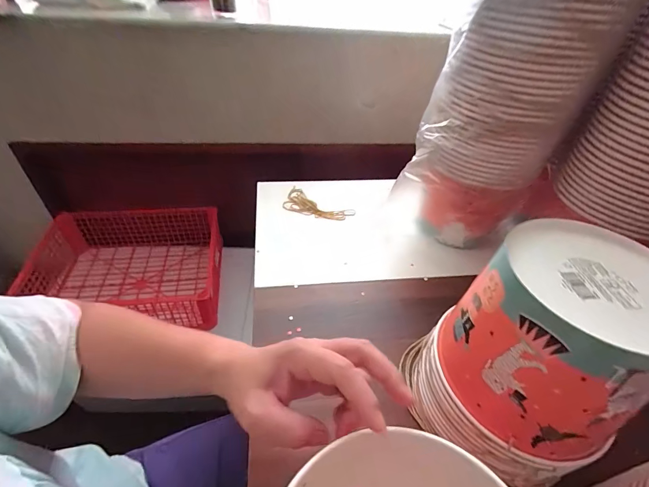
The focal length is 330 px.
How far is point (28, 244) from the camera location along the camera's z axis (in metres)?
0.954

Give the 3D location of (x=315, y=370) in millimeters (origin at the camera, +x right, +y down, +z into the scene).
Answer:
(-6, 86, 225)

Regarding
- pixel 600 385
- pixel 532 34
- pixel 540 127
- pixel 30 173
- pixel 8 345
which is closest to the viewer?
pixel 600 385

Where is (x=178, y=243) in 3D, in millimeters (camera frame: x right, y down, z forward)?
(-470, 1, 1068)

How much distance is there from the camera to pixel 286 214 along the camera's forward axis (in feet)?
2.030

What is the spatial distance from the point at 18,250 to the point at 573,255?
127.8 cm

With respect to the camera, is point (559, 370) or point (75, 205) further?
point (75, 205)

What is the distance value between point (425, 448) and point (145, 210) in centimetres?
98.5

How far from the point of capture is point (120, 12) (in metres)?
0.704

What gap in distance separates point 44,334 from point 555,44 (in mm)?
583

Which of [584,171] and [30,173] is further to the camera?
[30,173]

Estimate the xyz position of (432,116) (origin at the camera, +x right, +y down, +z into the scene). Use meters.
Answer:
(0.157, -0.186, 0.483)

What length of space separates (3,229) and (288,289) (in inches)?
37.36

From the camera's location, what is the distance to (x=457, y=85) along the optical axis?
17.45 inches

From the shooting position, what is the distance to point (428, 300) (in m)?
0.475

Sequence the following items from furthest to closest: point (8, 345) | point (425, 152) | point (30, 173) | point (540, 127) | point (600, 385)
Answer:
1. point (30, 173)
2. point (425, 152)
3. point (540, 127)
4. point (8, 345)
5. point (600, 385)

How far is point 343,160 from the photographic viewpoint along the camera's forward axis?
38.01 inches

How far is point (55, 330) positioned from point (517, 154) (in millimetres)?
541

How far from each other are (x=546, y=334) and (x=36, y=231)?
1.211 m

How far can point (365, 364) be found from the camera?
0.771 feet

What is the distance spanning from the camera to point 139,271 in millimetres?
1001

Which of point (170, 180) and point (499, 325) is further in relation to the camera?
point (170, 180)

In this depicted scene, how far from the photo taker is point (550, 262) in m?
0.259
